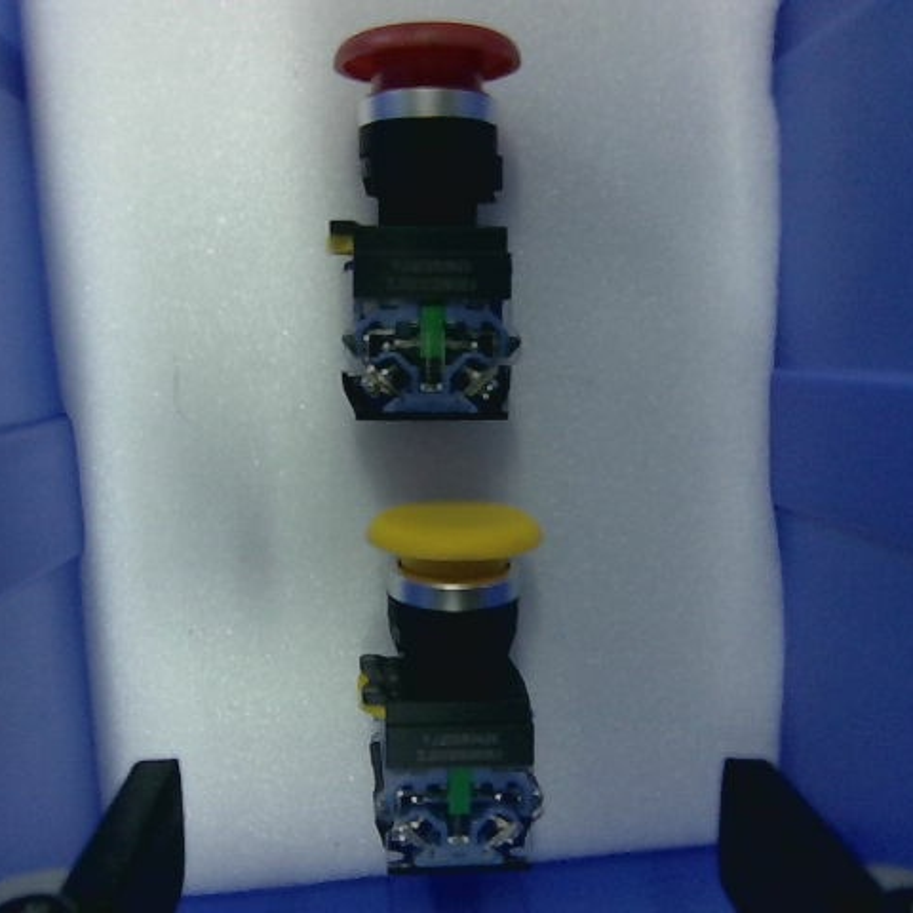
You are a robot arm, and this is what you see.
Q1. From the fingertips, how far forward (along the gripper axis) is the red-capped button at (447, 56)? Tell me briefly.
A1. 2.7 cm along the approach axis.

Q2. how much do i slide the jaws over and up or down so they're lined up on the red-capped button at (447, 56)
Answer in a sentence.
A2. Adjust 0.2 cm to the left and 13.4 cm up.

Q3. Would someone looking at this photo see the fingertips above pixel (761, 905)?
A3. Yes.

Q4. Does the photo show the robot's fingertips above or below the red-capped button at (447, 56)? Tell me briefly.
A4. In the photo, the robot's fingertips are below the red-capped button at (447, 56).

